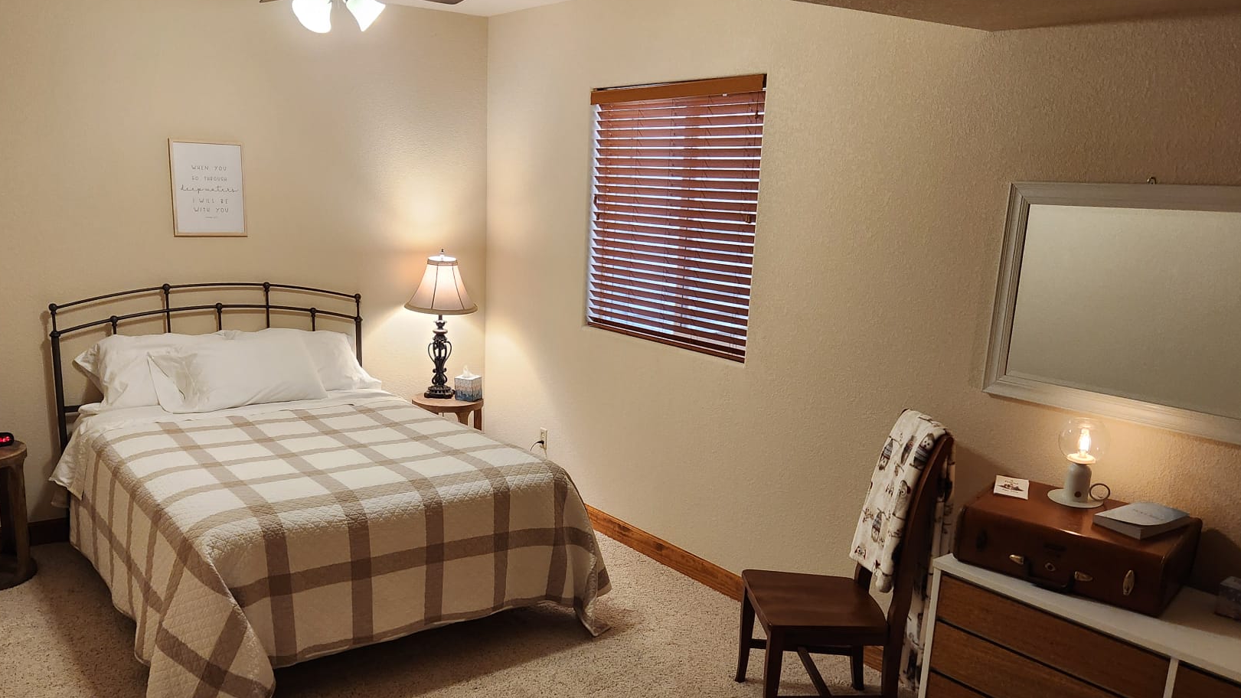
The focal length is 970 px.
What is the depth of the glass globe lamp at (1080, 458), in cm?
265.0
